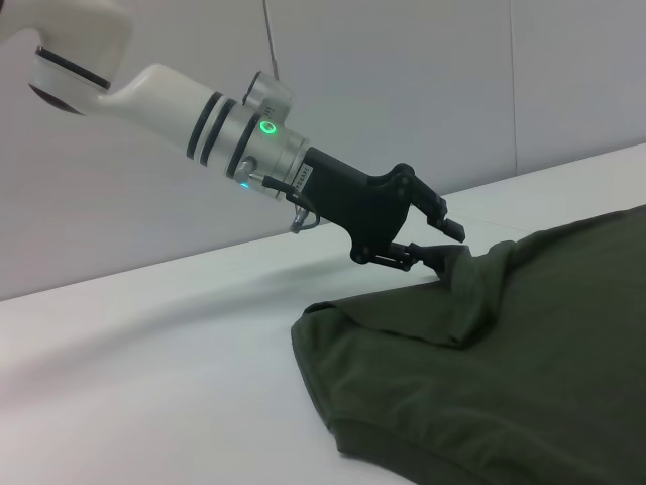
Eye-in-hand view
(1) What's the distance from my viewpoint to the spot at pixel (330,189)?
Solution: Somewhere near 20.1 in.
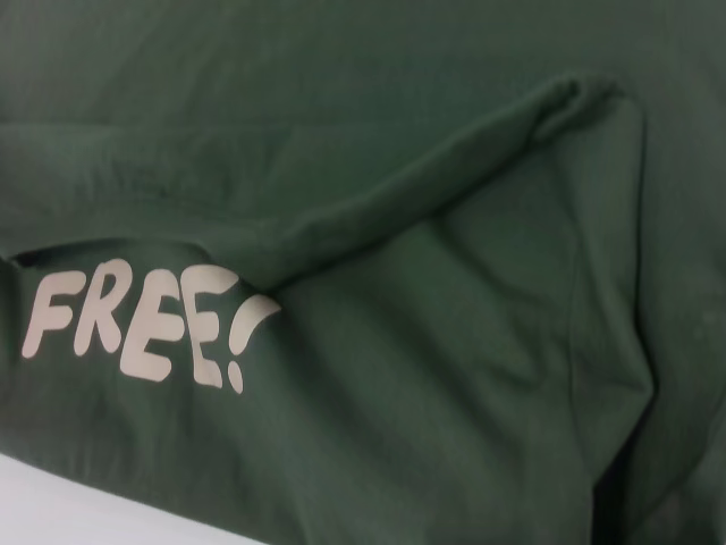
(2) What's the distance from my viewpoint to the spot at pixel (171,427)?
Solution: Somewhere near 12.0 in.
